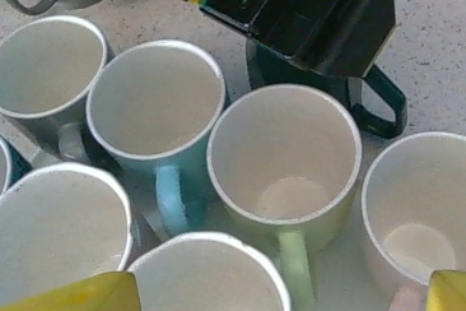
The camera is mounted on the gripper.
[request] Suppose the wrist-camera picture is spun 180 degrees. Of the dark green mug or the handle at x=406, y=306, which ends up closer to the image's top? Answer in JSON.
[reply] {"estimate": "the handle"}
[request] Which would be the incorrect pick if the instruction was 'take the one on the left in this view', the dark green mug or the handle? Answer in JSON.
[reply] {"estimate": "the handle"}
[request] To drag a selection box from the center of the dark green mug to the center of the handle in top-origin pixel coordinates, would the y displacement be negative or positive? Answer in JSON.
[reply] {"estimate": "positive"}
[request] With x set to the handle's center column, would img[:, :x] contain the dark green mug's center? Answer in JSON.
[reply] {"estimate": "yes"}
